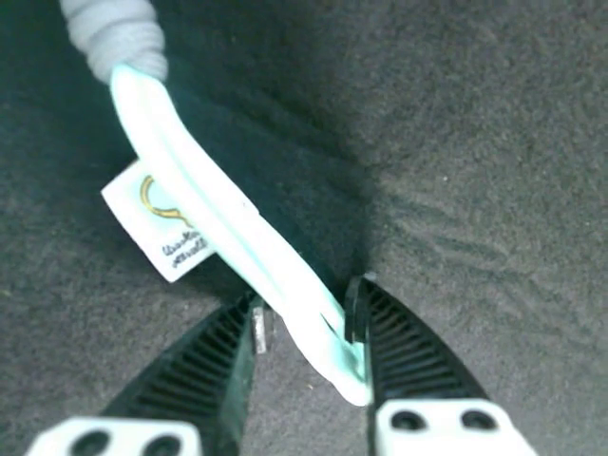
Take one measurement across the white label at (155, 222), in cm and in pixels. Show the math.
True size ≈ 3.2 cm
Edge pixels: (117, 175), (192, 268)
Apparent size = sqrt((192 - 117)^2 + (268 - 175)^2) = 119 px
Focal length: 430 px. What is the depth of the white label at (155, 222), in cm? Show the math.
Distance = focal length * true size / apparent size = 430 * 3.2 / 119 = 11.6 cm
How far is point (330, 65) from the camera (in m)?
0.121
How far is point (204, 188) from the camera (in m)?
0.110
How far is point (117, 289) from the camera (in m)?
0.128
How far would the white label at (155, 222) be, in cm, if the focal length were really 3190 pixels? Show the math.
Distance = focal length * true size / apparent size = 3190 * 3.2 / 119 = 85.8 cm
